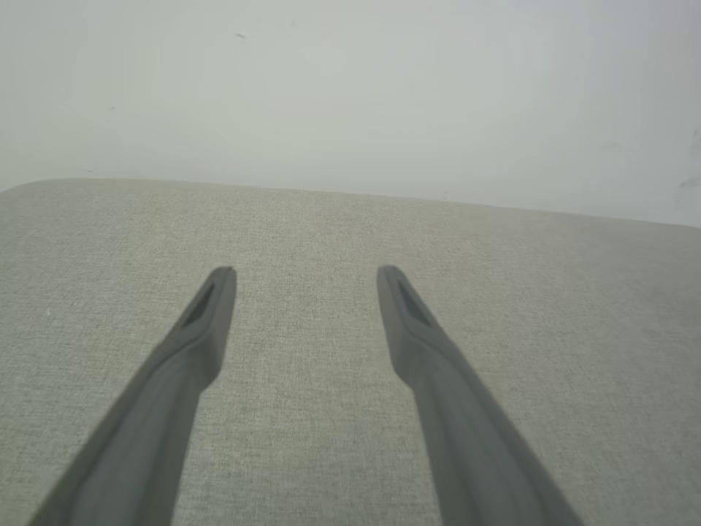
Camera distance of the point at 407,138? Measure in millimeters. 607 mm.
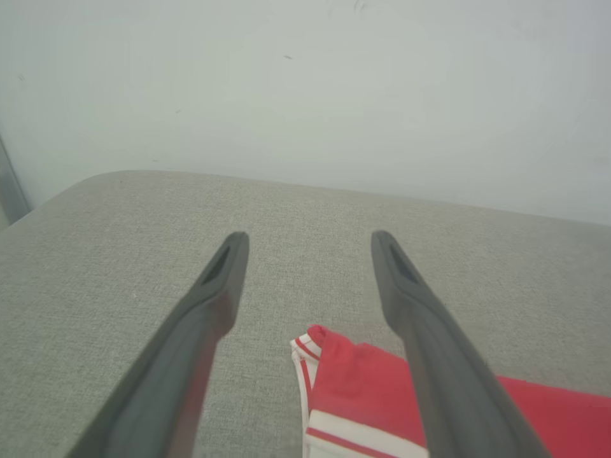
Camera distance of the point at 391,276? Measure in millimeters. 83 mm.
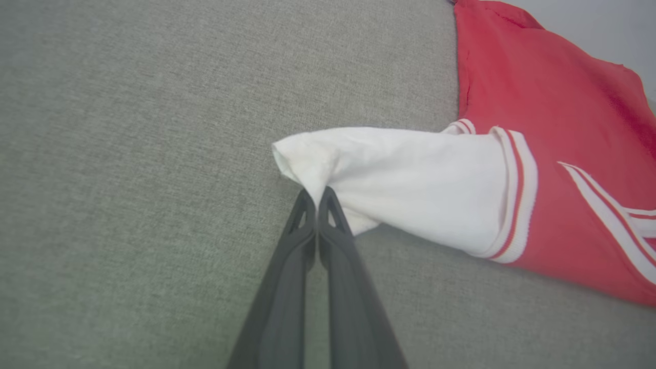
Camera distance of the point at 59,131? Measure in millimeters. 116 mm.
